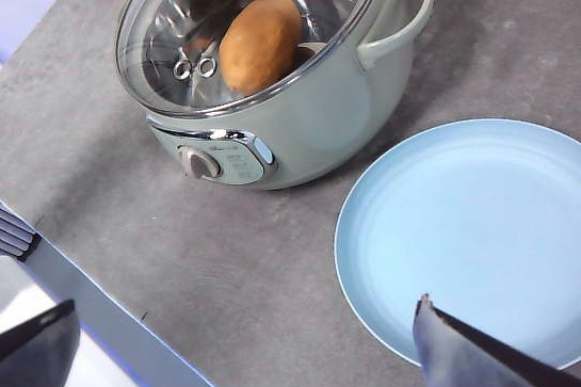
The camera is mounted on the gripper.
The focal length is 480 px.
Operator: Can you tell me the distance from the gripper's fingers to the steamer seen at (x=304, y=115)?
Robot: approximately 248 millimeters
Operator: you're the gripper. is the plate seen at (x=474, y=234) less than 410 millimeters from your fingertips?
Robot: yes
Operator: How far is it from the fingertips to the brown potato?
Robot: approximately 331 millimeters
